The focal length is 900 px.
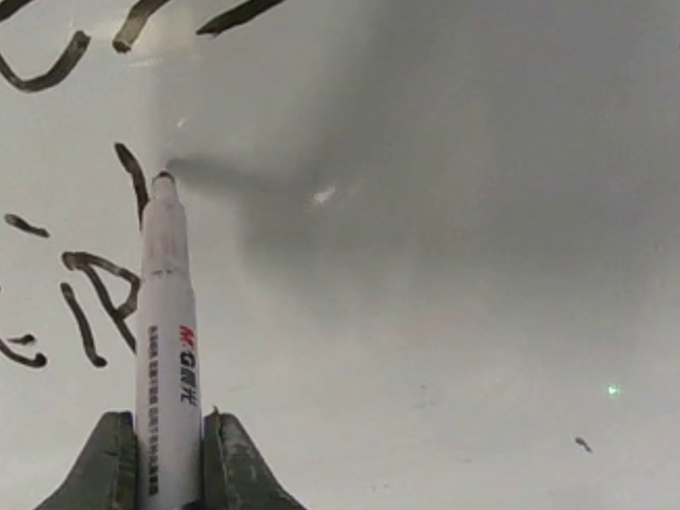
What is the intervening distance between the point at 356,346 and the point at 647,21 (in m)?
0.08

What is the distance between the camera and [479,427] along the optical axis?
0.21 m

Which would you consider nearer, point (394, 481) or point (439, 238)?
point (439, 238)

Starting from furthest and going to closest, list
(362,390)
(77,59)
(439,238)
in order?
(362,390) → (439,238) → (77,59)

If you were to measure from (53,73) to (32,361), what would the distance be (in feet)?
0.24

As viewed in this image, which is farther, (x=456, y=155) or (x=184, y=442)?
(x=456, y=155)

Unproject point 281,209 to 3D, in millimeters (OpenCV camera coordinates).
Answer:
(-12, -9, 177)

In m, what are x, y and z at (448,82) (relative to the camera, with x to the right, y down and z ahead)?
(0.018, -0.029, 0.162)

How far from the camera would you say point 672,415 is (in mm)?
206

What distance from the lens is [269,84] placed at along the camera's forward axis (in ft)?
0.53

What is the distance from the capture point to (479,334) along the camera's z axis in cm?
19.4

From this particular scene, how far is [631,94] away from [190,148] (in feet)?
0.25

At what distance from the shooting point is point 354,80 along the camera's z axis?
16.2cm

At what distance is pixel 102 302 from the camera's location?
0.625 feet

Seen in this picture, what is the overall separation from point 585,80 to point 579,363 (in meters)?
0.06

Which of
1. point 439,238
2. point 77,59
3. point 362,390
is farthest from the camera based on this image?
point 362,390

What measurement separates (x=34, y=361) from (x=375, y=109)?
99 mm

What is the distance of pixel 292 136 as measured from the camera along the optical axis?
168 millimetres

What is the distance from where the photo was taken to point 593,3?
155 mm

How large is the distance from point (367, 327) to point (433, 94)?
0.176ft

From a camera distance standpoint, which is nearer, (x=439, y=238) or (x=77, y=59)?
(x=77, y=59)

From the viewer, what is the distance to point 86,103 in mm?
164

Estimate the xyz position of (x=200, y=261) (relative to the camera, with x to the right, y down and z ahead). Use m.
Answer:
(-0.029, 0.001, 0.184)
